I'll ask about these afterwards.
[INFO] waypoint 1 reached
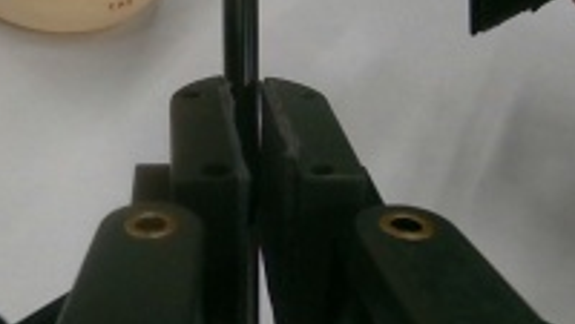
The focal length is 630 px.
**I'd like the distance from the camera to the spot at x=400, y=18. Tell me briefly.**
Looks like 354 mm.

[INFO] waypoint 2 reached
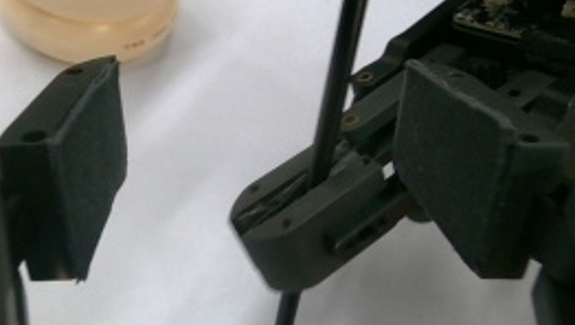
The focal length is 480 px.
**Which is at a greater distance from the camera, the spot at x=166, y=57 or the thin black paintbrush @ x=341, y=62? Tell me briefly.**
The spot at x=166, y=57, I'd say.

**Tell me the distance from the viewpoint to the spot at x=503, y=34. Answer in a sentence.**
The camera is 155 mm from the spot at x=503, y=34.

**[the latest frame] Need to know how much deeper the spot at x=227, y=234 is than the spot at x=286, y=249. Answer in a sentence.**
The gap is 113 mm.

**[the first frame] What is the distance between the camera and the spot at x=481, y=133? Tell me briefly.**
Roughly 325 mm from the viewpoint.

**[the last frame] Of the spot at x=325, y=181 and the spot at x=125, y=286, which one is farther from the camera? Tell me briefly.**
Probably the spot at x=125, y=286.

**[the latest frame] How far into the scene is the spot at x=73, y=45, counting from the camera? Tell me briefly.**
Estimated at 235 mm.

